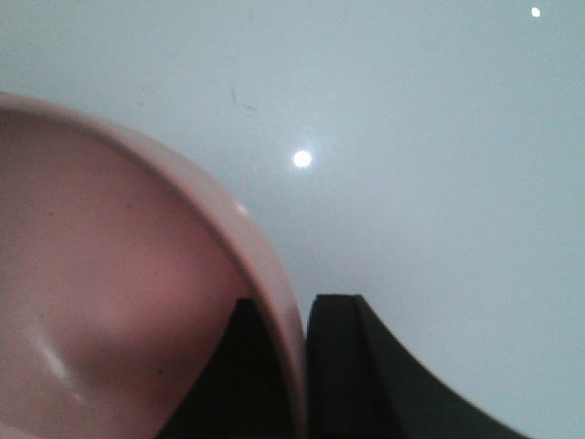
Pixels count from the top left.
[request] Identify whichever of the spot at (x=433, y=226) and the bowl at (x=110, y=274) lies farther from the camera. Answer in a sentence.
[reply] It's the spot at (x=433, y=226).
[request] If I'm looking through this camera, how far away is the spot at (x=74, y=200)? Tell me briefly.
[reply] 5.8 in or so.
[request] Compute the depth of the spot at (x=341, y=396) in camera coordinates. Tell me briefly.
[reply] Around 3.2 in.
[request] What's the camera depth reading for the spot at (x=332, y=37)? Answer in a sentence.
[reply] It's 15.8 in away.
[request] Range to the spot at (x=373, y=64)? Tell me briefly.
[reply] About 15.3 in from the camera.
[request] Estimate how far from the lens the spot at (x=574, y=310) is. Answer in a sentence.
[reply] It's roughly 11.9 in from the lens.
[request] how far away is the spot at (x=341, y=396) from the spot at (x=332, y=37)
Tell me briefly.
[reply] roughly 14.6 in
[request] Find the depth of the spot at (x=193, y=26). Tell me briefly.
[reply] Around 16.1 in.
